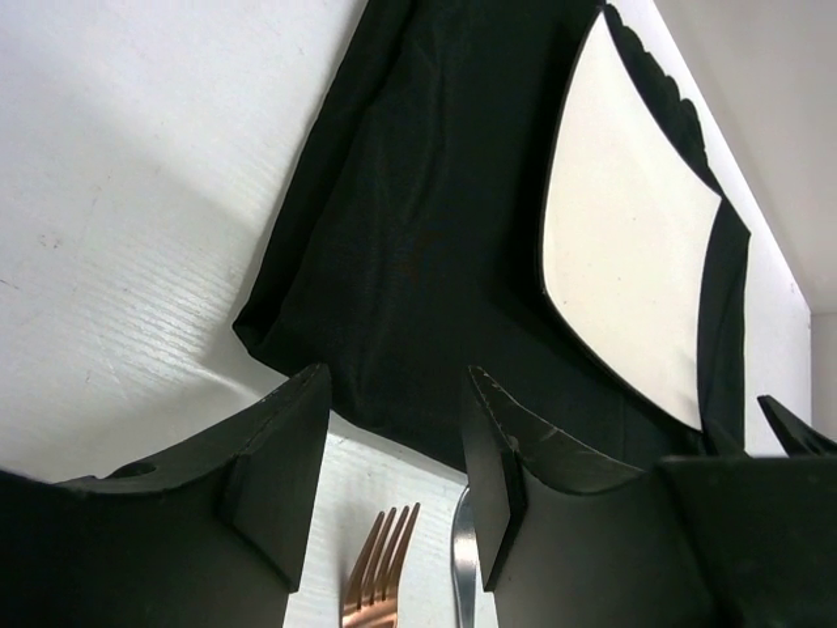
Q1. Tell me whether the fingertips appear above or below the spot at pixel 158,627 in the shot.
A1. The fingertips appear above the spot at pixel 158,627 in the shot.

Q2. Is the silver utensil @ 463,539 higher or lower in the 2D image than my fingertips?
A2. The silver utensil @ 463,539 is lower in the 2D image.

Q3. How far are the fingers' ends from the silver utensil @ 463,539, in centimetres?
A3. 12.4 cm in a straight line.

